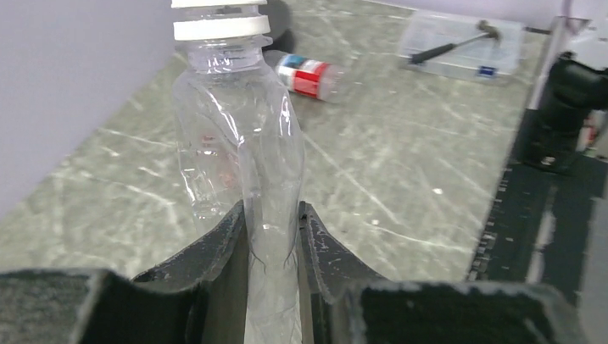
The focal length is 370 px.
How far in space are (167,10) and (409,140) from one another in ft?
1.895

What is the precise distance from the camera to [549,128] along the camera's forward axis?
56.5cm

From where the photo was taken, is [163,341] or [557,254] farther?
[557,254]

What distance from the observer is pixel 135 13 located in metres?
0.709

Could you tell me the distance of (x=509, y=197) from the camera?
528 millimetres

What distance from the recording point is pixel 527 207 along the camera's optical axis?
0.517 m

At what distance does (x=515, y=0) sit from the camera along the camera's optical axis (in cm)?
75.1

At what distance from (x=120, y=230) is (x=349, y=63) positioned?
0.519 meters

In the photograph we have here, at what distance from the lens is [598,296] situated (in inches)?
17.47

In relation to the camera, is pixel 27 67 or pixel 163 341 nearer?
pixel 163 341

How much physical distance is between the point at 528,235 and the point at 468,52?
1.111 feet

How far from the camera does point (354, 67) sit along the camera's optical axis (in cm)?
72.5

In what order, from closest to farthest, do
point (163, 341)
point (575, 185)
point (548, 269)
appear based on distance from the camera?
point (163, 341) → point (548, 269) → point (575, 185)

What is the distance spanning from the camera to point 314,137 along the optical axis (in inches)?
25.03

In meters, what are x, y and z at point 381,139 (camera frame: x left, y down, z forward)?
(-0.129, -0.055, 0.617)

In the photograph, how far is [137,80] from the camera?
30.20 inches

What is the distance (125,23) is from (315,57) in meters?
0.382

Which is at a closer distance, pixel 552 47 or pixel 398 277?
pixel 398 277

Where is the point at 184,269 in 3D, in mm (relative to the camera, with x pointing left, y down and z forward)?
(26, 21, 79)

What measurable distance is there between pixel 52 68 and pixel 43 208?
0.802 ft

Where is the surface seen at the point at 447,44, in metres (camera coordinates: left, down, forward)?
(-0.258, -0.230, 0.661)

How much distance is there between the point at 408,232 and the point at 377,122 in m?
0.210

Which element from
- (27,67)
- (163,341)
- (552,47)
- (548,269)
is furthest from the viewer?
(552,47)
